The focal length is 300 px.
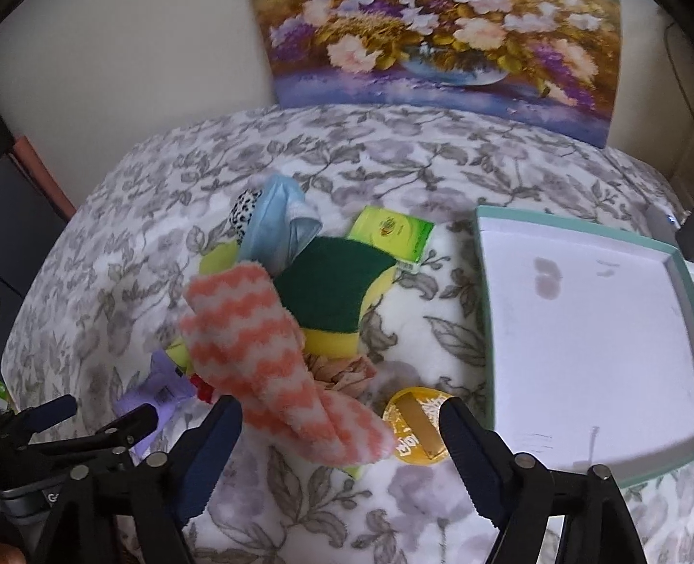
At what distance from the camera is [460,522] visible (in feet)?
0.444

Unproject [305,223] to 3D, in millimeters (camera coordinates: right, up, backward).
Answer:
(-29, 42, -206)

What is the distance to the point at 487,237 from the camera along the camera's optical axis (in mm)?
255

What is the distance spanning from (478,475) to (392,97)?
1.693 feet

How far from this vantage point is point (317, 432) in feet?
0.367

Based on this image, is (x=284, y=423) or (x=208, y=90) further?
(x=208, y=90)

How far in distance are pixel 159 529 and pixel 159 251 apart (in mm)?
358

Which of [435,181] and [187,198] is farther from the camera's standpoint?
[187,198]

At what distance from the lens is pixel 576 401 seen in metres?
0.162

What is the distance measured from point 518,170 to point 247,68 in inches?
21.02

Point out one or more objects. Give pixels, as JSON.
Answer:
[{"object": "teal-rimmed tray", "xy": [691, 315]}]

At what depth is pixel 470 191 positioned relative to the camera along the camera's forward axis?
0.295m

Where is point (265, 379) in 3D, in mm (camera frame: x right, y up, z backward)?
(-35, -41, -119)

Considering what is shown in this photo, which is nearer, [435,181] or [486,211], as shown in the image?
[486,211]

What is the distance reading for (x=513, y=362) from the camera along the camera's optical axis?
19.0 centimetres

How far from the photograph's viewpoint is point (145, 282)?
0.296m

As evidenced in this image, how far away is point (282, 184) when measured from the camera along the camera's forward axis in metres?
0.212

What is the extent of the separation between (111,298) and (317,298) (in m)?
0.301
